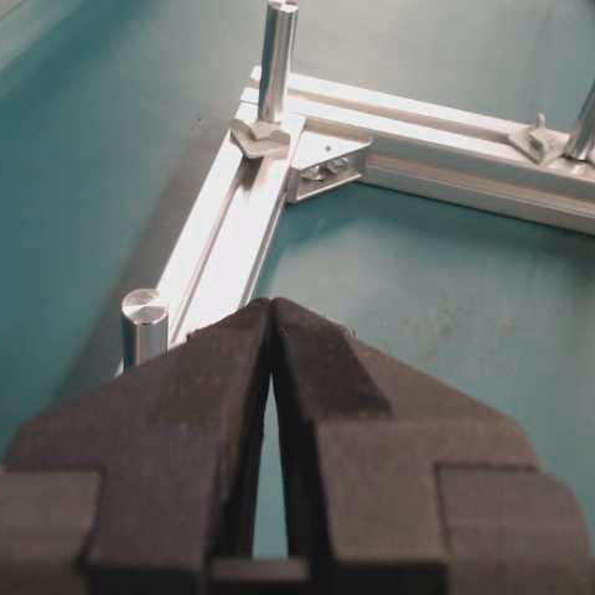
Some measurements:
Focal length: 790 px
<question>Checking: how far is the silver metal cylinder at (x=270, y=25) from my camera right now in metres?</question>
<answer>0.306</answer>
